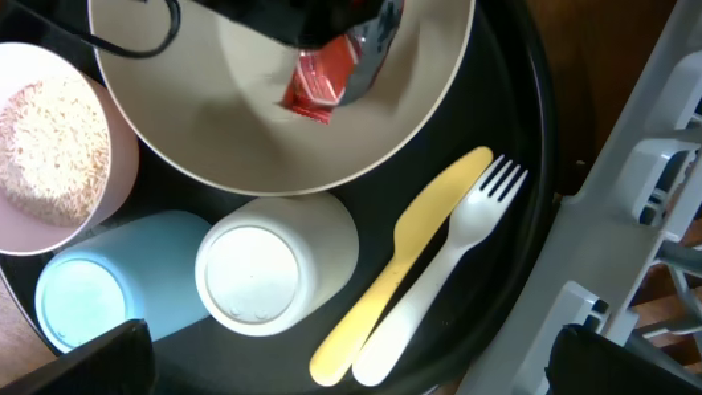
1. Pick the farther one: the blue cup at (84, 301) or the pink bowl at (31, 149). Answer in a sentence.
For the blue cup at (84, 301) versus the pink bowl at (31, 149), the deeper object is the pink bowl.
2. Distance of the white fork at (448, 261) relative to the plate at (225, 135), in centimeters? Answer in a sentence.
A straight line from the plate at (225, 135) to the white fork at (448, 261) would be 15.5 centimeters long.
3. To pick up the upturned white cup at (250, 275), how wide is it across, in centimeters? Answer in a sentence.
To grasp the upturned white cup at (250, 275), the gripper must open about 5.7 centimeters.
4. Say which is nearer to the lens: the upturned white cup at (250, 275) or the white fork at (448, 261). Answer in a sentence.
Out of the upturned white cup at (250, 275) and the white fork at (448, 261), closest to the camera is the upturned white cup.
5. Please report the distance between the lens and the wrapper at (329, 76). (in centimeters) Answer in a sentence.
The z-distance from the camera to the wrapper at (329, 76) is 20.5 centimeters.
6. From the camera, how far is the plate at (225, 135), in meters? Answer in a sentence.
The camera is separated from the plate at (225, 135) by 0.265 meters.
